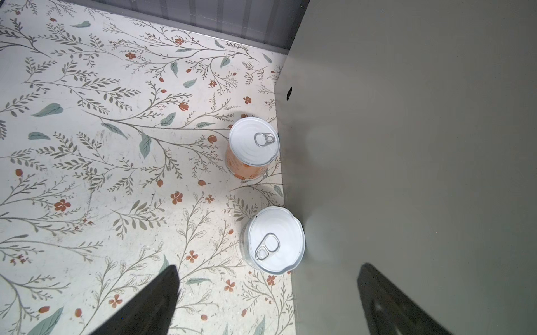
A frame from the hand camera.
how far left or right do the fingers have to go to be in line with the can near [252, 150]
Report lengths in mm.

left 20 mm

Please tell me the depth of the can near [252, 150] as seen from the camera. Report lengths in mm.

approximately 268 mm

